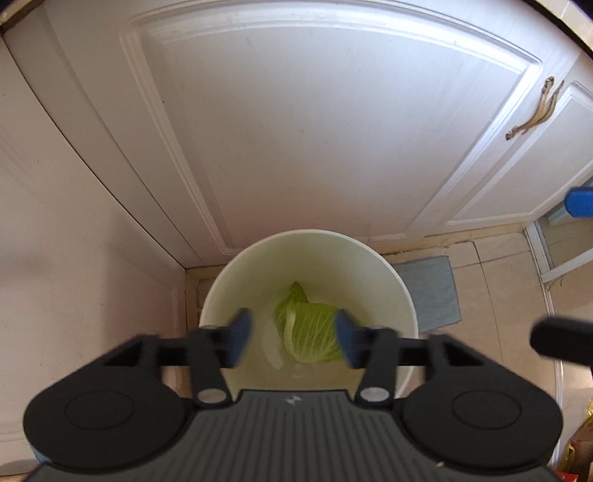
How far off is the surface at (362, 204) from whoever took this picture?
49.3 centimeters
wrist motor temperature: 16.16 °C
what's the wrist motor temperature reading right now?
the wrist motor temperature is 16.16 °C.
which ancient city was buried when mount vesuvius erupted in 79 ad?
pompeii was buried by that eruption, along with nearby towns like herculaneum.
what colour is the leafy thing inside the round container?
it's light green.
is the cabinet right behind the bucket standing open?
no, it's closed
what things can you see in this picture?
there's a round white container with a leafy green piece in it, white cabinets with a metal handle, a tiled floor, a grey patch on the floor and a black gripper.
